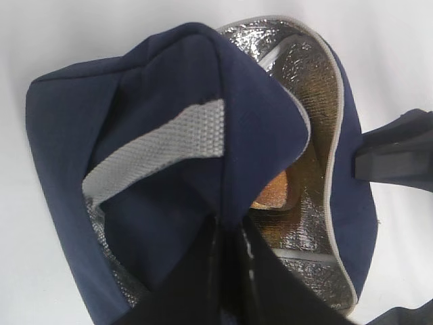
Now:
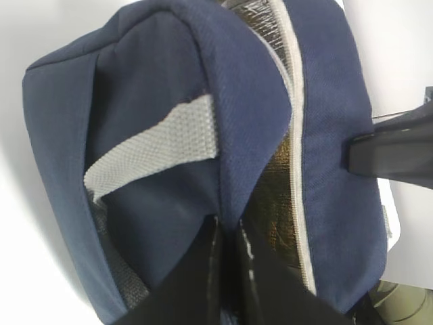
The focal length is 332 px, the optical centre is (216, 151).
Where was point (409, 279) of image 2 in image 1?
out of view
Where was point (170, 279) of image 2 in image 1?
on the gripper
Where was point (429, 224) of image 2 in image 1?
out of view
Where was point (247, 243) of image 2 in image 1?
on the gripper
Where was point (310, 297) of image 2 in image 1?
on the gripper
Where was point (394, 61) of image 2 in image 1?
out of view
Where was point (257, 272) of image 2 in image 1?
on the gripper
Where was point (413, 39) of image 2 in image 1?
out of view
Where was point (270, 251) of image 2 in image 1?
on the gripper
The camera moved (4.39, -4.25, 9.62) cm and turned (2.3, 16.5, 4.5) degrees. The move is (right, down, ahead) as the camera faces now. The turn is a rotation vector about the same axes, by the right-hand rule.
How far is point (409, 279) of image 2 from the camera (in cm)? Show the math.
Same point in image 1: out of view, so can't triangulate
Depth ≈ 76.2 cm
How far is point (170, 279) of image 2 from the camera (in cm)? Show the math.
Same point in image 1: it moves with the camera, so can't triangulate
Depth ≈ 8.4 cm
